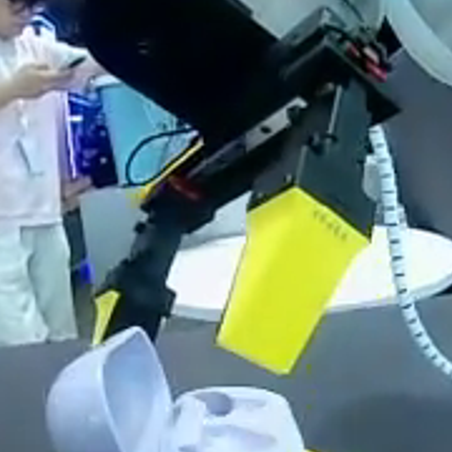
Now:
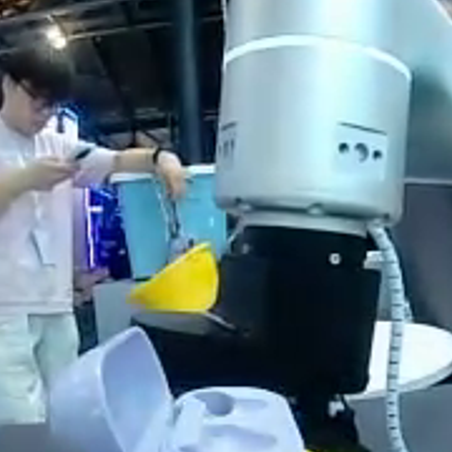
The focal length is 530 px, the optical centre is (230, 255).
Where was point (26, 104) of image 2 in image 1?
[4, 7]
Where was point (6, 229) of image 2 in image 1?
out of view
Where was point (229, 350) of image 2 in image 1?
moved
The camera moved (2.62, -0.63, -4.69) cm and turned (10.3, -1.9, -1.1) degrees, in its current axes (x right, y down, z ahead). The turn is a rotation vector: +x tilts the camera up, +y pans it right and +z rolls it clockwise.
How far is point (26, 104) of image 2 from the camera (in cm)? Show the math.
Match in image 1: (4, 7)
Lens distortion: too large to triangulate
Depth by eye ≈ 122.2 cm
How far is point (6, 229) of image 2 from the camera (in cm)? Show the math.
Match in image 1: out of view, so can't triangulate
Depth by eye ≈ 117.4 cm
